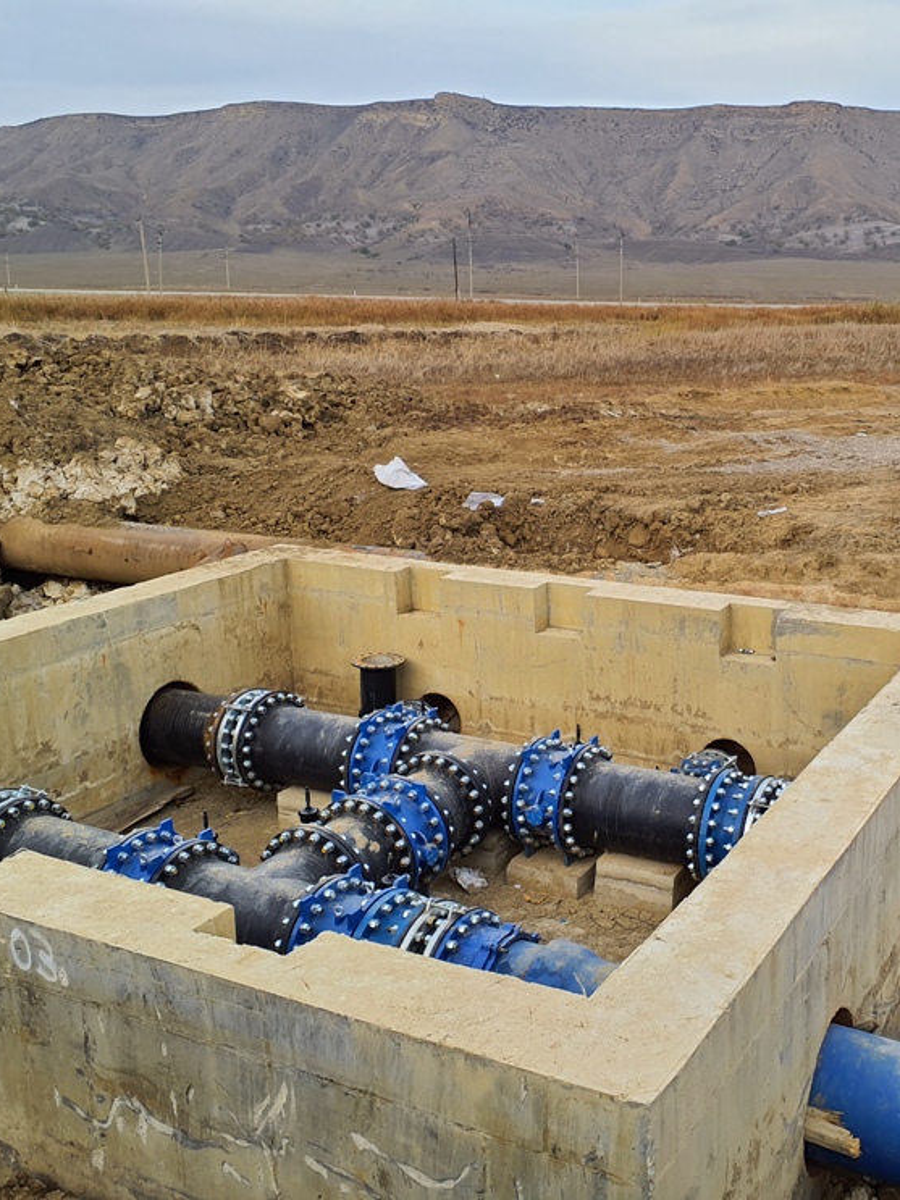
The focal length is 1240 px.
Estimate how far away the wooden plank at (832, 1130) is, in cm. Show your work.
Opposite edges: (803, 1123), (860, 1143)
True span ≈ 25.0 cm
Span in the image = √((860 - 803)² + (1143 - 1123)²) = 60 px
Depth = focal length · true span / span in the image = 1240 · 25.0 / 60 = 516.7 cm
